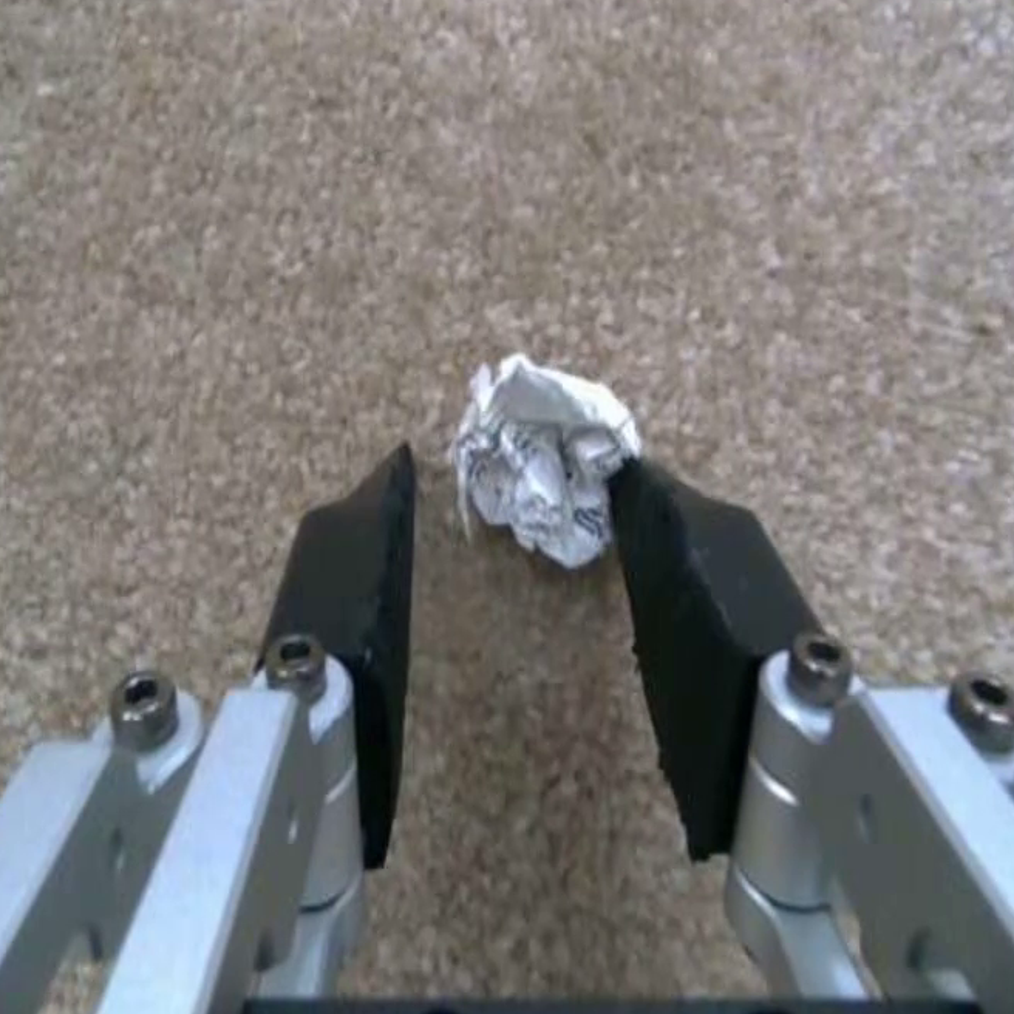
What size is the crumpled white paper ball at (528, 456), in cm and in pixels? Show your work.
Physical size: about 2.8 cm
Endpoints: (457, 432), (608, 483)
Size in the image = sqrt((608 - 457)^2 + (483 - 432)^2) = 159 px
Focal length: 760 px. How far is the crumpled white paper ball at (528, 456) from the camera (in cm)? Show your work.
Depth = focal length * physical size / size in the image = 760 * 2.8 / 159 = 13.4 cm
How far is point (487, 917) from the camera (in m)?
0.125
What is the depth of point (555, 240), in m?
0.157
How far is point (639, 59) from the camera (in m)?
0.169
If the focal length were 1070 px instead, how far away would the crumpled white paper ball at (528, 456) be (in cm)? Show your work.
Depth = focal length * physical size / size in the image = 1070 * 2.8 / 159 = 18.8 cm
